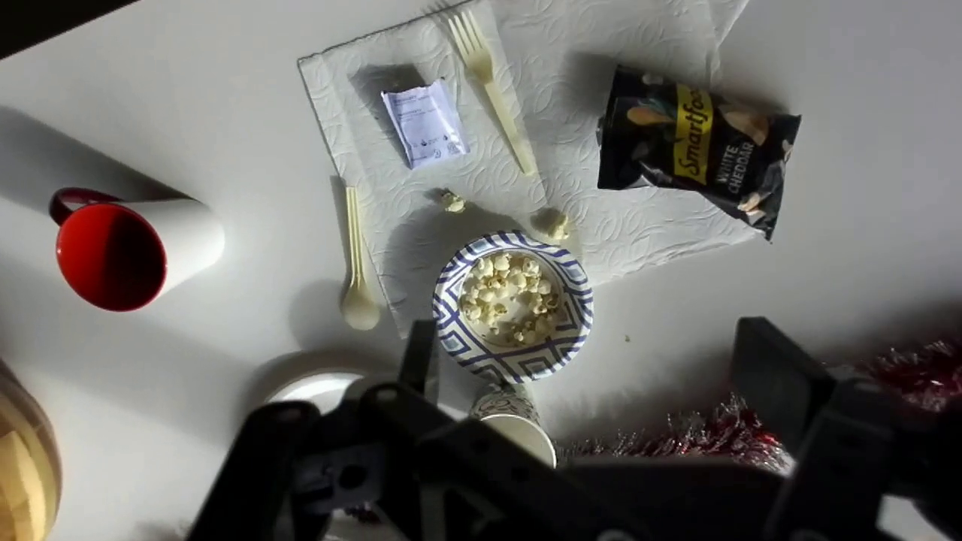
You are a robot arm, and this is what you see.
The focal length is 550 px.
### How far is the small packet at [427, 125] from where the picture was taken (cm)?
Depth: 50.2 cm.

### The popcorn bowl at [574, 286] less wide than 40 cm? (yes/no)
Yes.

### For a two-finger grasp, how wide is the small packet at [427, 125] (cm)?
I'd estimate 5.8 cm.

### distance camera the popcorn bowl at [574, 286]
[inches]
Roughly 20.3 in from the viewpoint.

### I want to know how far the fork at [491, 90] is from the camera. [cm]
Around 50.5 cm.

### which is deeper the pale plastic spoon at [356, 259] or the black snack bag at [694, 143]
I think the pale plastic spoon.

